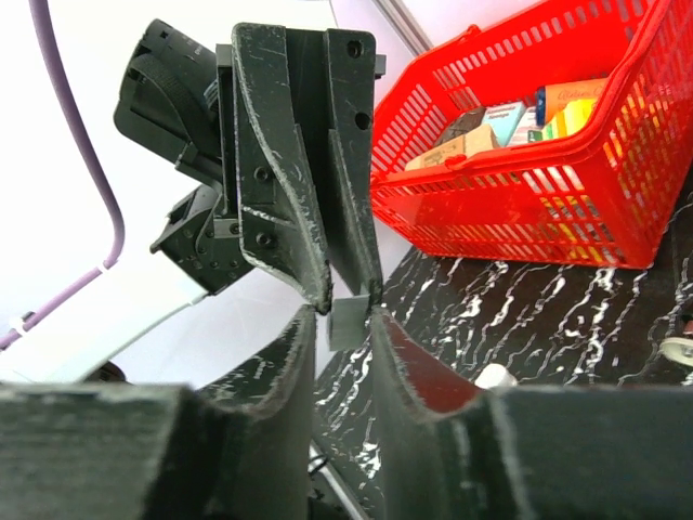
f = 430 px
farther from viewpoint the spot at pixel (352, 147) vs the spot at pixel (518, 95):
The spot at pixel (518, 95)
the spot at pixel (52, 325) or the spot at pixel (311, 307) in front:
The spot at pixel (311, 307)
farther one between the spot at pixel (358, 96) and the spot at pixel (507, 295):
The spot at pixel (507, 295)
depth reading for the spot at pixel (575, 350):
49.8 cm
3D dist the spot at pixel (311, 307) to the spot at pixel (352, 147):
6.8 cm
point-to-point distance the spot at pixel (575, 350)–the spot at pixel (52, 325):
53.1 cm
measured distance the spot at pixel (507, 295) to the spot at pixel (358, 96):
50.8 cm
